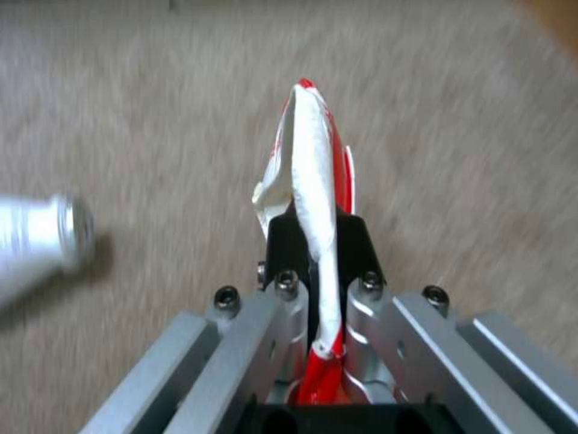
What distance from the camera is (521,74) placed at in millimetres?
274

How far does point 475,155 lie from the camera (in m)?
0.216

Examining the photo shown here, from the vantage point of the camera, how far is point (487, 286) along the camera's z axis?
16.4cm

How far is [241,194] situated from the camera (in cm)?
18.9

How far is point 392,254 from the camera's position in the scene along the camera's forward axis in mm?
170

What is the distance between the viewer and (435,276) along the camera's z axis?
165 millimetres

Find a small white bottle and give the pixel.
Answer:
(36,242)

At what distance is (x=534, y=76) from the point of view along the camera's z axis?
10.81 inches

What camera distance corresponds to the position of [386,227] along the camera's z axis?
17.8 centimetres
